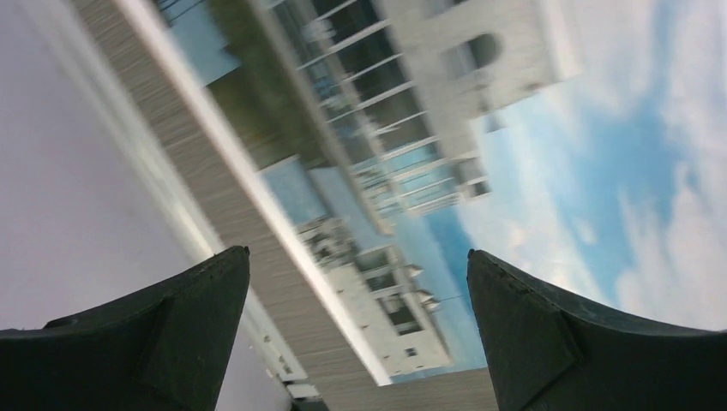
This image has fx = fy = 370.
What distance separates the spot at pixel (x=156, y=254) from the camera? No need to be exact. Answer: 13 in.
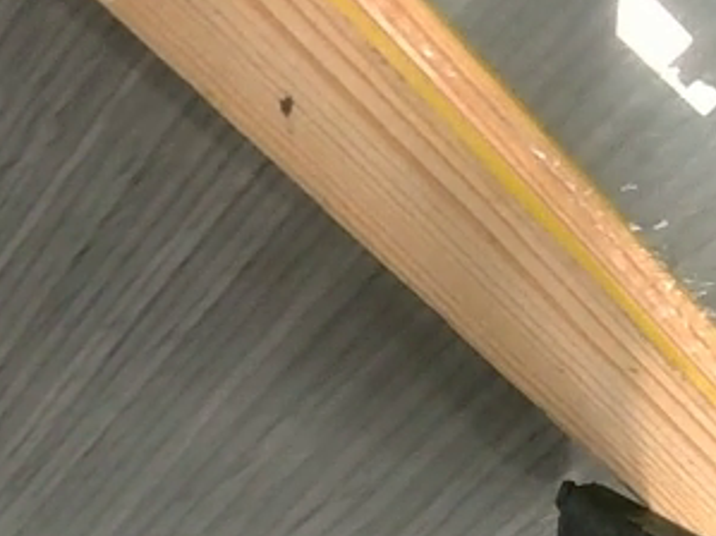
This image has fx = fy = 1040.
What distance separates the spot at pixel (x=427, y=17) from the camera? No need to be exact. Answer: 5 in.
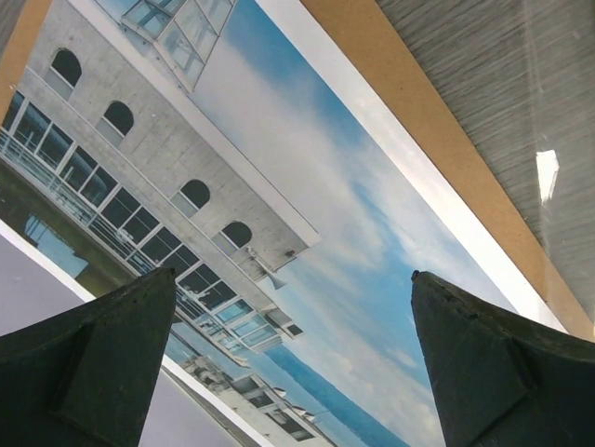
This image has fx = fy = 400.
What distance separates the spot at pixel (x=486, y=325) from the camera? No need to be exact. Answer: 4 in.
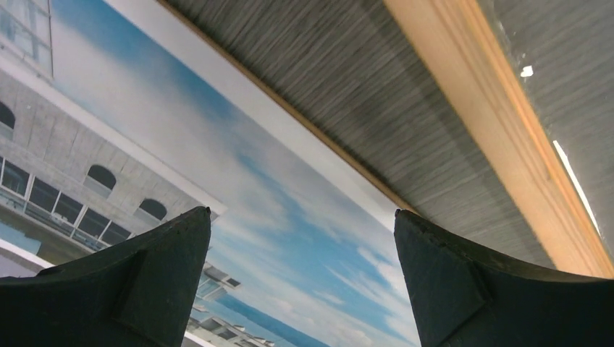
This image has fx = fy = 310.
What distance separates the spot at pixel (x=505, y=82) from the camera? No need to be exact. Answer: 4 in.
